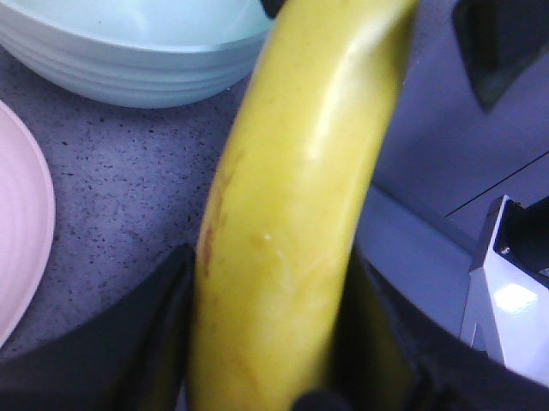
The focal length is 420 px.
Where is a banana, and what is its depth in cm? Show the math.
Location: (296, 166)
Opposite edges: (213, 182), (357, 218)
Size in pixels = √((357 - 213)² + (218 - 182)²) = 148 px
Actual size ≈ 3.7 cm
Distance = focal length · actual size / size in pixels = 420 · 3.7 / 148 = 10.5 cm
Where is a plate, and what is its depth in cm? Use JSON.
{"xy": [27, 200], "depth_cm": 21.1}
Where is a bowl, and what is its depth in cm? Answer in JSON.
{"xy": [130, 53], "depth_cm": 18.1}
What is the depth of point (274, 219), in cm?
9.4
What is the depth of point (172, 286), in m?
0.098
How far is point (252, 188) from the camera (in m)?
0.096
